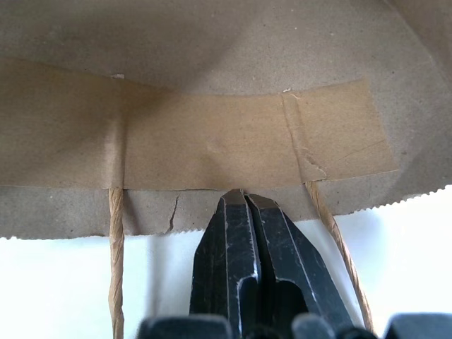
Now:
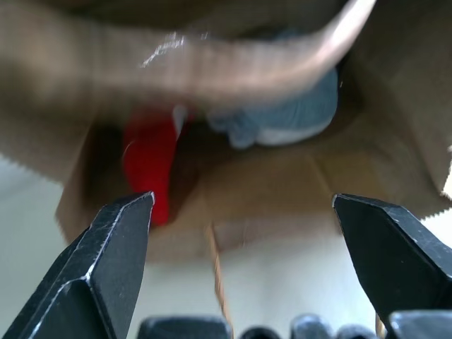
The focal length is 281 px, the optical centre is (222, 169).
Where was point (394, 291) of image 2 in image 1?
on the gripper
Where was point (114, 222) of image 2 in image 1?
on the gripper
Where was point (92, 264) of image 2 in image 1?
on the gripper
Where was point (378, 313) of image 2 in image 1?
on the gripper
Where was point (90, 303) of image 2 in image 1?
on the gripper
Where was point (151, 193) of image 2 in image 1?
on the gripper
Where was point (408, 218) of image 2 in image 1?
on the gripper
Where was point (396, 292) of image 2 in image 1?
on the gripper
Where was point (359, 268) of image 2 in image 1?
on the gripper
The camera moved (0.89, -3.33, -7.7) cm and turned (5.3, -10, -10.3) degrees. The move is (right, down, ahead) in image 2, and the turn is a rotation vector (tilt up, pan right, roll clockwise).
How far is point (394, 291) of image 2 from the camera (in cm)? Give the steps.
In image 1: it moves with the camera, so can't triangulate
Estimated depth ≈ 7.0 cm
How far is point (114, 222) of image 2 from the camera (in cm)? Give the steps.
In image 1: it moves with the camera, so can't triangulate
Estimated depth ≈ 7.0 cm
